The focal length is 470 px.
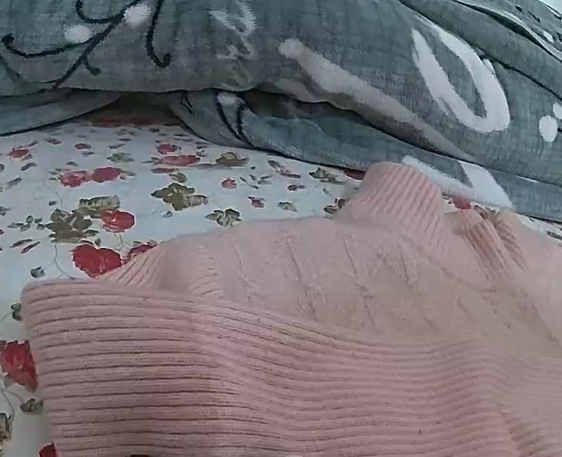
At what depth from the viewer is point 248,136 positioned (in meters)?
0.304

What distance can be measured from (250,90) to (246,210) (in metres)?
0.105

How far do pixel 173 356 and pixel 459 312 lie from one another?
13.1cm

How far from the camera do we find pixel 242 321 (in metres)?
0.137

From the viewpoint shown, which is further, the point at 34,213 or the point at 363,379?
the point at 34,213

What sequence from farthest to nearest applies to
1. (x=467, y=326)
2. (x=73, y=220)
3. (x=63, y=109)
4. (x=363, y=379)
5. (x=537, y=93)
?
(x=537, y=93), (x=63, y=109), (x=73, y=220), (x=467, y=326), (x=363, y=379)

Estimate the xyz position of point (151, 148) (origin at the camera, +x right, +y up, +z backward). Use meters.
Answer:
(-0.079, 0.052, -0.285)

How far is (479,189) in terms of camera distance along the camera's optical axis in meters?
0.326

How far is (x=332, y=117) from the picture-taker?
1.013 feet

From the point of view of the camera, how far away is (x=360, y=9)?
271mm

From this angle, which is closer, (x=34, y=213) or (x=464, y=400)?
(x=464, y=400)

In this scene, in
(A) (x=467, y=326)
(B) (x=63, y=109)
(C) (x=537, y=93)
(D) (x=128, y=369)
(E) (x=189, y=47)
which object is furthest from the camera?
(C) (x=537, y=93)

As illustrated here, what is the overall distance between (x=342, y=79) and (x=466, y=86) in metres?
0.091

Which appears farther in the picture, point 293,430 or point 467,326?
point 467,326

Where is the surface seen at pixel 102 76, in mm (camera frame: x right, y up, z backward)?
(-104, 98, -265)

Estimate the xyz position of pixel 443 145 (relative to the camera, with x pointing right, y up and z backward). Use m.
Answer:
(0.115, 0.064, -0.319)

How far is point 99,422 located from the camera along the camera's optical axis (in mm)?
105

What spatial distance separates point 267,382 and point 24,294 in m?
0.079

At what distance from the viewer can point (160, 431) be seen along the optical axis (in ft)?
0.347

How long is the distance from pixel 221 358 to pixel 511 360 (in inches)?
4.90

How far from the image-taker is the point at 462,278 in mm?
220

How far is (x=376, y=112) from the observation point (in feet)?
0.990

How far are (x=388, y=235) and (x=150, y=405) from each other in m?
0.146
